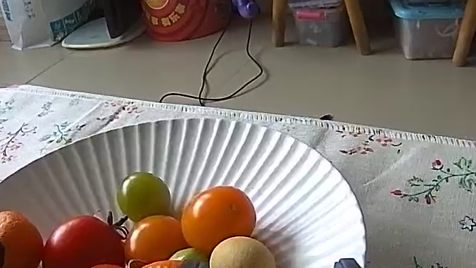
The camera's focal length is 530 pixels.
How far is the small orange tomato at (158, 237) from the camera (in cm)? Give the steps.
True span ≈ 2.6 cm
Edge pixels: (127, 243), (182, 233)
Apparent span = √((182 − 127)² + (243 − 233)²) = 56 px
Depth = focal length × true span / apparent span = 530 × 2.6 / 56 = 24.6 cm
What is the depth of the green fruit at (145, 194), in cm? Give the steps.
True span ≈ 2.7 cm
Edge pixels: (116, 201), (168, 189)
Apparent span = √((168 − 116)² + (201 − 189)²) = 53 px
Depth = focal length × true span / apparent span = 530 × 2.7 / 53 = 27.0 cm
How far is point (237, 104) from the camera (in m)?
1.078
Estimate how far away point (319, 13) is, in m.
1.188
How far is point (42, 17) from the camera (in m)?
1.477
